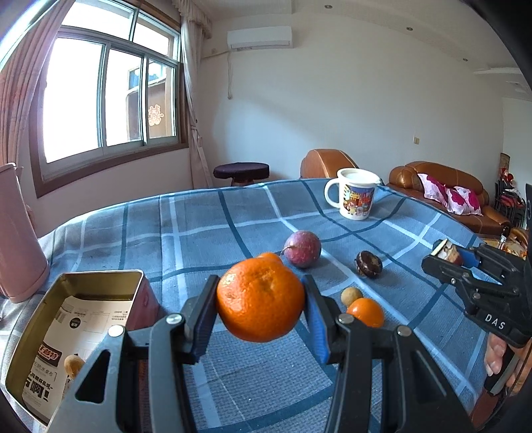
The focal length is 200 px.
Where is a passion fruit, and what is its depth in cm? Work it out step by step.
Pixel: (303, 245)
Edge pixels: (286, 240), (318, 258)
Size in the image = sqrt((318 - 286)^2 + (258 - 240)^2) = 37 px
Real size ≈ 5.0 cm
Depth = focal length * real size / size in the image = 200 * 5.0 / 37 = 27.0 cm
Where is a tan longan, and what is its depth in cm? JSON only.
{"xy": [351, 295], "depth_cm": 19.4}
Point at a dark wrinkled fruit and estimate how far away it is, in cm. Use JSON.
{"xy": [368, 264], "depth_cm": 23.7}
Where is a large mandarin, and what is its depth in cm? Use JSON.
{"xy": [261, 311], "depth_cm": 8.5}
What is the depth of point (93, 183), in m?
0.932
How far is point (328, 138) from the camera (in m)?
2.205
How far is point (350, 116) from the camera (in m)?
2.036
